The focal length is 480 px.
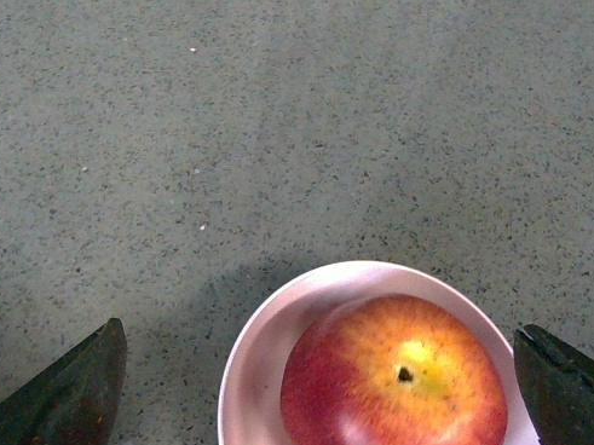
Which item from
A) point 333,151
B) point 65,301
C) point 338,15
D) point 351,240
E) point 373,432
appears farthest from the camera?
point 338,15

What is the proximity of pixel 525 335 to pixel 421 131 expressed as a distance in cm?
21.7

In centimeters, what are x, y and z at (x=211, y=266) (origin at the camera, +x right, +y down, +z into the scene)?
(-4.3, 2.2, 23.8)

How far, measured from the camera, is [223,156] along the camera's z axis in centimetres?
27.2

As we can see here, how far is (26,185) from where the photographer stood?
0.807ft

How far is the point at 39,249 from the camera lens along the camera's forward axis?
0.230 meters

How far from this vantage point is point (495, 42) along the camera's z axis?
35.1 centimetres

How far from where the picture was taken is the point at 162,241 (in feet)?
0.790

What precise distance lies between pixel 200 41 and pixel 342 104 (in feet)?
0.337

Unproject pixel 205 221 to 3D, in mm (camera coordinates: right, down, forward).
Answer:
(-48, 0, 250)

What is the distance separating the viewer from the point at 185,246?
241 mm

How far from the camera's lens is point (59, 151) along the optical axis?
10.21 inches

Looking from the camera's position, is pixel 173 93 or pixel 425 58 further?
pixel 425 58

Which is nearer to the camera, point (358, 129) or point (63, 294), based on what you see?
point (63, 294)

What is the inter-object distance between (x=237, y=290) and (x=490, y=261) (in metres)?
0.134

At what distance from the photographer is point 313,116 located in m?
0.295

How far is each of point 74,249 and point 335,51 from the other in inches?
8.20

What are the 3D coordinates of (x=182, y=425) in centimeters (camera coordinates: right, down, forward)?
(-4.9, 8.6, 20.0)

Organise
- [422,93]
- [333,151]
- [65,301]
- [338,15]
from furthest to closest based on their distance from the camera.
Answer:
1. [338,15]
2. [422,93]
3. [333,151]
4. [65,301]

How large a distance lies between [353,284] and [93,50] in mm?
225

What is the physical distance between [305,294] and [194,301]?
6.1cm

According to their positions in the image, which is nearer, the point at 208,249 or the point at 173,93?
the point at 208,249

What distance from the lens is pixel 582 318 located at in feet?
0.820
